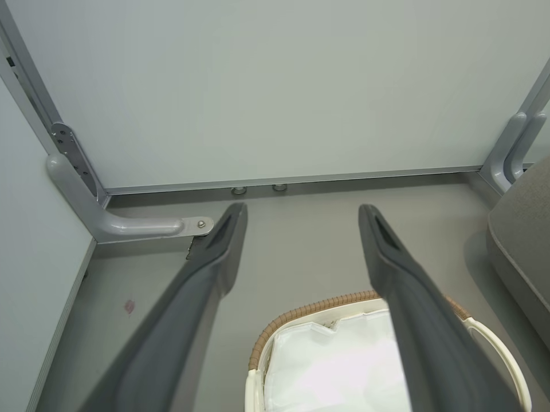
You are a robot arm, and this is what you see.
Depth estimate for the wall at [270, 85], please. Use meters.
0.50 m.
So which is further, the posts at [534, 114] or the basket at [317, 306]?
The posts.
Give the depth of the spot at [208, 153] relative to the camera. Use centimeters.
58 cm.
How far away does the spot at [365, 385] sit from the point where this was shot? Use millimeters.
384 mm.
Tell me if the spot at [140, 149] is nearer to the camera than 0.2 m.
Nope.
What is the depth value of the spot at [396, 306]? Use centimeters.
7 cm.
